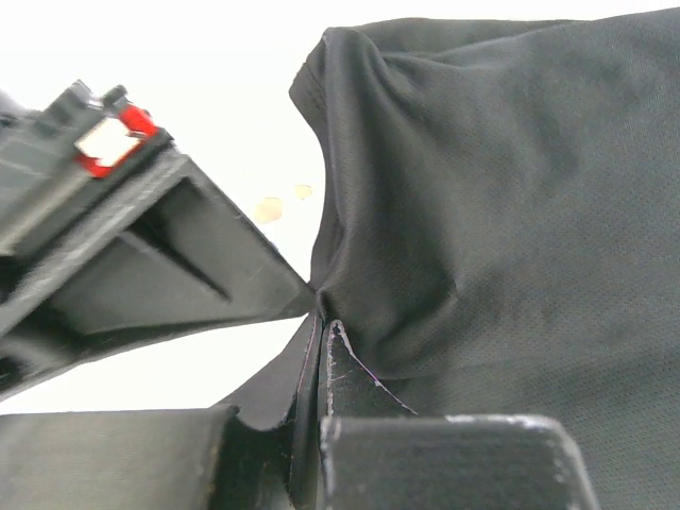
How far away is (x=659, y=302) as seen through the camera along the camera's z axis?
156 millimetres

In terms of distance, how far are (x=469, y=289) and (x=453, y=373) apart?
1.46 inches

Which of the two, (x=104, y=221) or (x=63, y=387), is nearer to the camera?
(x=104, y=221)

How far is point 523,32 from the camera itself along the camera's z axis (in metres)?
0.17

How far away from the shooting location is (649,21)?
0.15m

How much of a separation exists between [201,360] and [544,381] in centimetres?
17.4

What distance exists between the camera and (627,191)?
6.29 inches

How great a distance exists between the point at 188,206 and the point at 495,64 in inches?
5.31

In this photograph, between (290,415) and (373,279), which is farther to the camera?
(373,279)

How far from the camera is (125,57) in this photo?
0.763 ft

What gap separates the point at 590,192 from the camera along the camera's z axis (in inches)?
6.48

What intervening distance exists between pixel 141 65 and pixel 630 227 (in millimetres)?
254

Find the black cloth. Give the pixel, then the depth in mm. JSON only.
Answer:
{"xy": [499, 213], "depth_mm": 172}

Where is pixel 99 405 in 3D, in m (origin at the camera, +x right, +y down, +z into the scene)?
(-0.157, 0.093, 0.260)

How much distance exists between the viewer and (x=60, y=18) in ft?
0.81

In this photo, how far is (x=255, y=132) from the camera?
0.21 metres

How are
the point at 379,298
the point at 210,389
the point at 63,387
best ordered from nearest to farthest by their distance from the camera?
1. the point at 379,298
2. the point at 210,389
3. the point at 63,387

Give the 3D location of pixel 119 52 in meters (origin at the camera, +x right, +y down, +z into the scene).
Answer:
(-0.130, -0.117, 0.234)
